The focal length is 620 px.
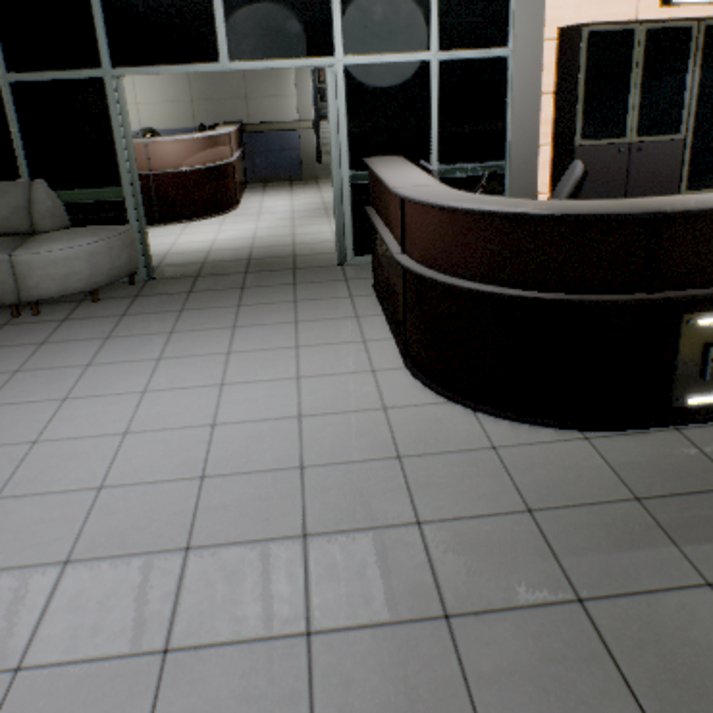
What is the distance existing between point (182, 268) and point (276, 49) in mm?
2492

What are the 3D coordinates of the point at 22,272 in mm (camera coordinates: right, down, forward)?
(-2891, -752, 5237)

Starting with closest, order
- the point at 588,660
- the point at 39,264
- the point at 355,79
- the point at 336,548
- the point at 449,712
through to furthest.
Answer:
the point at 449,712 < the point at 588,660 < the point at 336,548 < the point at 39,264 < the point at 355,79

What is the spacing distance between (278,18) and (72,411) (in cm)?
391

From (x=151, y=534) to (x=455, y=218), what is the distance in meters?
2.14

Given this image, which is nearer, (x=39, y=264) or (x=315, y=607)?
(x=315, y=607)

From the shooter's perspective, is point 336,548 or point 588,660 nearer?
point 588,660

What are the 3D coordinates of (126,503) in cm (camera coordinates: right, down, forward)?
(-110, 68, 303)

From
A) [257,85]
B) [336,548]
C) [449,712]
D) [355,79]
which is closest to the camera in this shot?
[449,712]

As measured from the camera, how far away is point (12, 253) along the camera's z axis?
17.0ft

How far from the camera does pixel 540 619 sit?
2343 mm

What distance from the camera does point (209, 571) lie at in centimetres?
262

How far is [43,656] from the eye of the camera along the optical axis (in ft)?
7.54

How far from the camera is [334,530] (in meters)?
2.80

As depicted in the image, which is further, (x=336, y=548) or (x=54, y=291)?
(x=54, y=291)

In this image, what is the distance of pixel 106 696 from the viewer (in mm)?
2151

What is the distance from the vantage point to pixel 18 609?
2.49m

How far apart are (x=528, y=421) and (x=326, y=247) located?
13.8 ft

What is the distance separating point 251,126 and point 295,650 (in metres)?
10.6

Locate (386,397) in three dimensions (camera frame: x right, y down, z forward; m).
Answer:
(0.18, 0.23, 3.83)

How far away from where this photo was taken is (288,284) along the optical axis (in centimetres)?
592

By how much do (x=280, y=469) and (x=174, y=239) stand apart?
17.7 ft

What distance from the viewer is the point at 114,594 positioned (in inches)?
99.8
